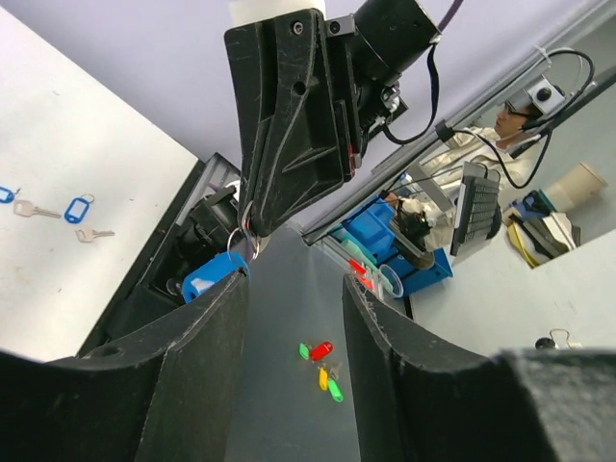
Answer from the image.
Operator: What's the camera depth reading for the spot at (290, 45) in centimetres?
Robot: 20.2 cm.
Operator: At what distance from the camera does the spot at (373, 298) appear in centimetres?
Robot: 11.1 cm.
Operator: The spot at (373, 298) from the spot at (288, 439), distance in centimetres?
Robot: 55.4 cm.
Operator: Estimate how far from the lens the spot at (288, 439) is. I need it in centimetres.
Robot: 57.8 cm.
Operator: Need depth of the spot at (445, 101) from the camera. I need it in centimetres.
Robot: 72.1 cm.
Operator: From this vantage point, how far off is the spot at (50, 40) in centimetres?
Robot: 71.9 cm.
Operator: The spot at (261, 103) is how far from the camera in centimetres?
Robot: 20.8 cm.
